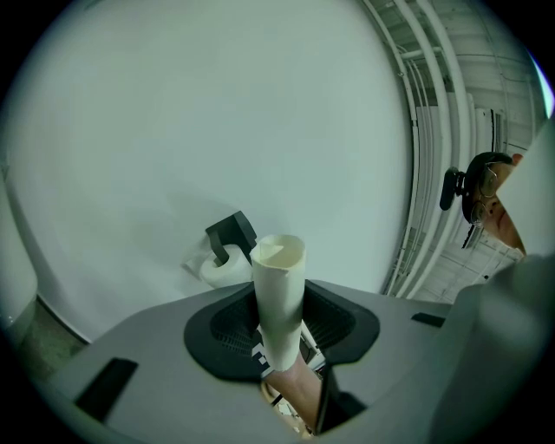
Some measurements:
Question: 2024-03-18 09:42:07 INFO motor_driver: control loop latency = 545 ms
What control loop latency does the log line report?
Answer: 545 ms

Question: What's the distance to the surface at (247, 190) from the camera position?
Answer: ~303 mm.

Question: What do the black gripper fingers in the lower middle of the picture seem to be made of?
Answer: Rubber or plastic

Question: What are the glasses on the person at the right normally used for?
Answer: They are normally worn to help someone see more clearly.

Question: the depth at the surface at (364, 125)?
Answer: ~420 mm.

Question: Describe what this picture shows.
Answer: A fisheye view shows black gripper fingers around a pale upright cylinder above a grey surface, with a white roll and a dark block behind it and a person partly visible at the right.

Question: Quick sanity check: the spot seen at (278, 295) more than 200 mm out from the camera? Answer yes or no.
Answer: No.

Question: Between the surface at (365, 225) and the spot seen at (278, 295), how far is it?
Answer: ~744 mm.

